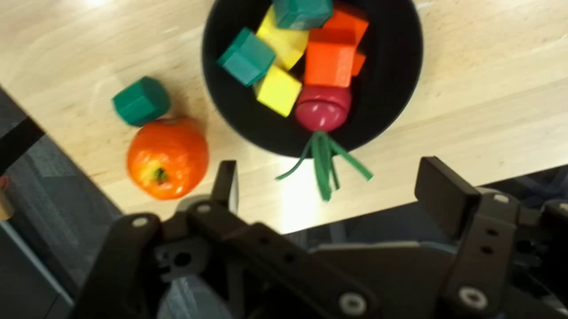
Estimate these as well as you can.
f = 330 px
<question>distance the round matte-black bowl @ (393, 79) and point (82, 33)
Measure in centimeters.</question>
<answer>30.1</answer>
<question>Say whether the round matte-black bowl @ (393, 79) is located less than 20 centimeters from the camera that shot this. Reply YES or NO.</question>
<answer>NO.</answer>
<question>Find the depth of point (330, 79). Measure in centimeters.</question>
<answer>26.4</answer>
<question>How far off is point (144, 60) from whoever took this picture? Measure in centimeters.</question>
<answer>33.4</answer>
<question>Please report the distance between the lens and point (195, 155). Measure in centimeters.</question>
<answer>30.6</answer>
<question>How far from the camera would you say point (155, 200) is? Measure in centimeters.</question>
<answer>43.9</answer>
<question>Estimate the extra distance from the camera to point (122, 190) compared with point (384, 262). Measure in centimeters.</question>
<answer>33.9</answer>
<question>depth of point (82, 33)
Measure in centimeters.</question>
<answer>32.2</answer>
